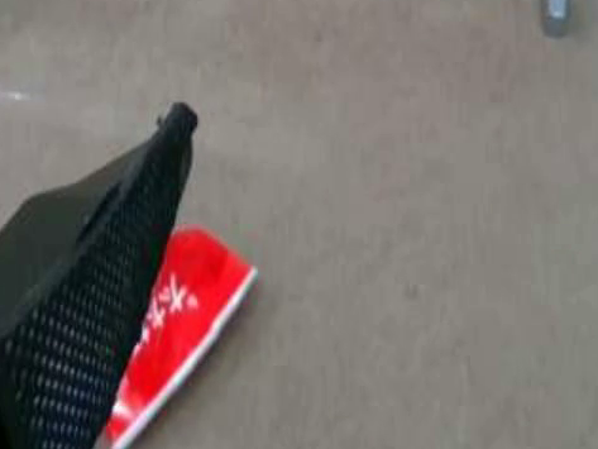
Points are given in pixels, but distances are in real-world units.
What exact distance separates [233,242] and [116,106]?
26.0cm

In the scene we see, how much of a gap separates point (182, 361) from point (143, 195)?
1.455 ft

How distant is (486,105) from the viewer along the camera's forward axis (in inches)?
31.58

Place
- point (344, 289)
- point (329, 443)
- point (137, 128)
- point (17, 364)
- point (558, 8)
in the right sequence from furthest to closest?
1. point (558, 8)
2. point (137, 128)
3. point (344, 289)
4. point (329, 443)
5. point (17, 364)

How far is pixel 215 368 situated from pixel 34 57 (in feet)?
1.683

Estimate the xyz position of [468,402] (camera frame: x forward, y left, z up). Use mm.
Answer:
(516, -143, -112)

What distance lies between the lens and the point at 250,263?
63.6 centimetres

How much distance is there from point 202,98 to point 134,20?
209 millimetres

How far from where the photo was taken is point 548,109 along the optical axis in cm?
79.5

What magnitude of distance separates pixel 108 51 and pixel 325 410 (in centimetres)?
55.9

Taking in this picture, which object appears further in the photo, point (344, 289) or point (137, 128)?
point (137, 128)

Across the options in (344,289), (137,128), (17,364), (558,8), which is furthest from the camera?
(558,8)

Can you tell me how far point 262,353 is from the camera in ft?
1.847

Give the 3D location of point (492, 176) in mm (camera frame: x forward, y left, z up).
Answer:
(706, -227, 41)

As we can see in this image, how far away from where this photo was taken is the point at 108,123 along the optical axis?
797 mm

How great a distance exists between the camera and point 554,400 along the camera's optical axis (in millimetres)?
511

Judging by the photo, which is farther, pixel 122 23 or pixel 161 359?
pixel 122 23

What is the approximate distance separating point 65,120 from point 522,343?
0.568 m

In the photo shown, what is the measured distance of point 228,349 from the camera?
570 mm

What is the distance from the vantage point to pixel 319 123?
78.6 centimetres

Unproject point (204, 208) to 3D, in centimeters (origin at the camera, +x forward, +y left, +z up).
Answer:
(69.1, 9.6, 1.4)

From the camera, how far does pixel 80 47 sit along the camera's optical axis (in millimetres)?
918

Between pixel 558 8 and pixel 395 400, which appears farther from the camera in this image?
pixel 558 8
